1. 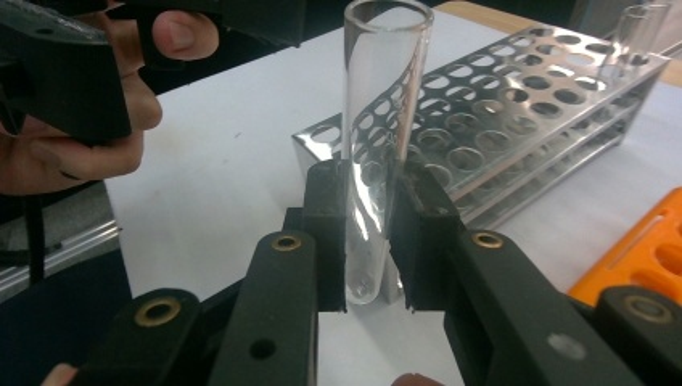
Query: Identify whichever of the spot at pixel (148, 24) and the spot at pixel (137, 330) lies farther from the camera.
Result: spot at pixel (148, 24)
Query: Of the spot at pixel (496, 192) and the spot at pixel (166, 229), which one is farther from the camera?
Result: spot at pixel (166, 229)
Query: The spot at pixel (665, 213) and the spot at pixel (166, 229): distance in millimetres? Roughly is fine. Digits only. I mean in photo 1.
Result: 325
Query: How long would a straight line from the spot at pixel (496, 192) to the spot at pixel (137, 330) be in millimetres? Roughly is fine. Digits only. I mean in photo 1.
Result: 205
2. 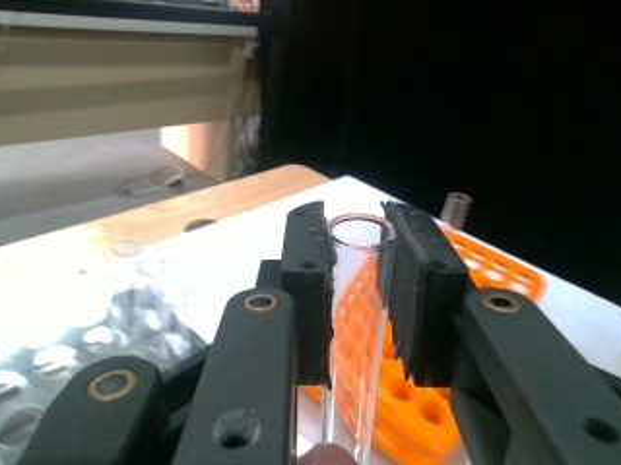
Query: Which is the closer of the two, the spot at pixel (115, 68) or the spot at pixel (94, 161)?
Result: spot at pixel (115, 68)
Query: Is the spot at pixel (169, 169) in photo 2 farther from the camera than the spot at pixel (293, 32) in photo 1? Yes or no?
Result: yes
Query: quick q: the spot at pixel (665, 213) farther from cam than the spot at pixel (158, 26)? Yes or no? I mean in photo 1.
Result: yes
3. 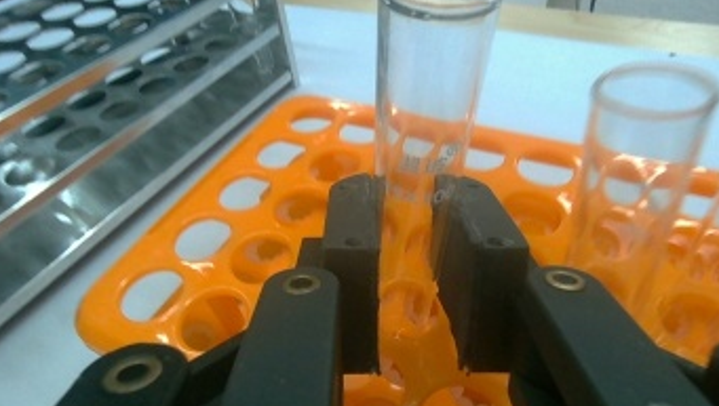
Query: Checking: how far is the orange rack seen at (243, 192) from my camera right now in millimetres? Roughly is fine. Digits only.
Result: 161
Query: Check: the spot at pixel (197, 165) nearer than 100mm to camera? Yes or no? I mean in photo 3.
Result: no
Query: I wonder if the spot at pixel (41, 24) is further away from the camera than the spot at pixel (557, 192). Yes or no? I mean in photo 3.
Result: yes
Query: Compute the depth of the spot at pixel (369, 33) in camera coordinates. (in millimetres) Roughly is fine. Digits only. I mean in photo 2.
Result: 1261
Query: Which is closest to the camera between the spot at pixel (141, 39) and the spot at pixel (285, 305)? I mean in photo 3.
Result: spot at pixel (285, 305)
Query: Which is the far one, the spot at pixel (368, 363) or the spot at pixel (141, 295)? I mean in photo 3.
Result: spot at pixel (141, 295)
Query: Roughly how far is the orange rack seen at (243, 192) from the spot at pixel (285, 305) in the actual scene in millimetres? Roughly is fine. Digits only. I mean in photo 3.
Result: 98
